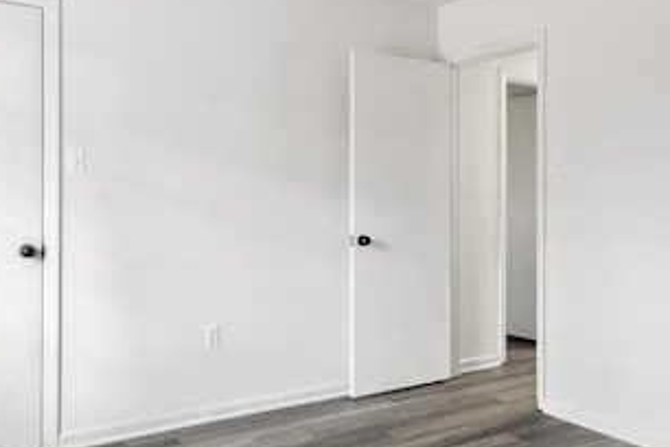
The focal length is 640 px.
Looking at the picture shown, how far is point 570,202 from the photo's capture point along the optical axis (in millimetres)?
3405

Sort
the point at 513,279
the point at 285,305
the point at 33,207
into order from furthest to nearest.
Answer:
the point at 513,279 → the point at 285,305 → the point at 33,207

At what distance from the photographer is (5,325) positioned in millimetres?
2975

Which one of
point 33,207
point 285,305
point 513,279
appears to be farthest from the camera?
point 513,279

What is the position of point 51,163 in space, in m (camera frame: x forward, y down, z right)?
(3.03, -0.29, -1.31)

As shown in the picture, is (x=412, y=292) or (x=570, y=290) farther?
(x=412, y=292)

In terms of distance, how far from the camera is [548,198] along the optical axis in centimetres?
352

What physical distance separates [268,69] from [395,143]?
35.5 inches

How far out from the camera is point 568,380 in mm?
3466

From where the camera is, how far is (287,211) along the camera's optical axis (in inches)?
146

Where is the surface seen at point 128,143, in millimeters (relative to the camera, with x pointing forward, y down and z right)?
(3212, -402, -1021)

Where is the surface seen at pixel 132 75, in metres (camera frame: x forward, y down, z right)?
(3.21, -0.74, -1.01)

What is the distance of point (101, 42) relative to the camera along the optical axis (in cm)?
314

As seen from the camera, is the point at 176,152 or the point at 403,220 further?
the point at 403,220

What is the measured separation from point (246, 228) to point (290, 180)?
0.38 meters

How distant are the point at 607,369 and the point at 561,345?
0.95 feet

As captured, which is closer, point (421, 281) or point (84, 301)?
point (84, 301)

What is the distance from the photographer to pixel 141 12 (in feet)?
10.6

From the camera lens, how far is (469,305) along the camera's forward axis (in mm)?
4478

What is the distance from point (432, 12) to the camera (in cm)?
424

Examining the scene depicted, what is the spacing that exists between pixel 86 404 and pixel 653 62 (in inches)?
125

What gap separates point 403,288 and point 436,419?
0.84m

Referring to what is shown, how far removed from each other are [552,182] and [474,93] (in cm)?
118
